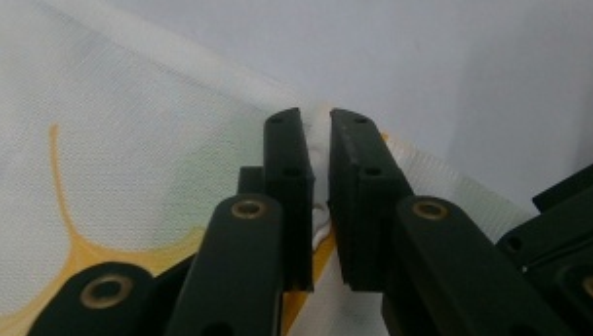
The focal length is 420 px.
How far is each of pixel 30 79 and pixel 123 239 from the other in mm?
54

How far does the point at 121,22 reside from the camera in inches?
4.85

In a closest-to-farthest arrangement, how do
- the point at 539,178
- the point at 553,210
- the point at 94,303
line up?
the point at 94,303 → the point at 553,210 → the point at 539,178

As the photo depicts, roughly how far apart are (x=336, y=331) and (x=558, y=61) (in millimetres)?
114

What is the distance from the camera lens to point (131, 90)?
0.12 m

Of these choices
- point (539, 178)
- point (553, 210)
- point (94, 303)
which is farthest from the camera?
point (539, 178)

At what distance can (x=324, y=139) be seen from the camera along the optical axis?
0.11 meters

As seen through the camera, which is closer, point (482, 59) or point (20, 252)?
point (20, 252)

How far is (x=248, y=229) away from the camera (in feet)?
0.20

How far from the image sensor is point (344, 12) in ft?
0.45

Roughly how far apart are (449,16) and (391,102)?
42 mm

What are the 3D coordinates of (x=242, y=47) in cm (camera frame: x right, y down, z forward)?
(-1.6, -3.6, 12.6)

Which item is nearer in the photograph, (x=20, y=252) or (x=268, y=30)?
(x=20, y=252)

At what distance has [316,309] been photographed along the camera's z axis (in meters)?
0.10

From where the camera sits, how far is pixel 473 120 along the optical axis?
0.417 ft

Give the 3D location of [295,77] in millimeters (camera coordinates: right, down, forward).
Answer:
(0, -27, 125)

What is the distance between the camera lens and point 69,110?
111 millimetres

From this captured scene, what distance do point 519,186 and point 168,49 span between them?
108 mm

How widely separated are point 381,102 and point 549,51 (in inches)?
2.54

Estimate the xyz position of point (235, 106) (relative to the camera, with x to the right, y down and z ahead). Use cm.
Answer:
(-1.7, -1.7, 11.8)

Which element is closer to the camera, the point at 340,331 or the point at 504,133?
the point at 340,331

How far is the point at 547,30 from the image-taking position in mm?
145

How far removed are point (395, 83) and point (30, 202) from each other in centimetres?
10.5
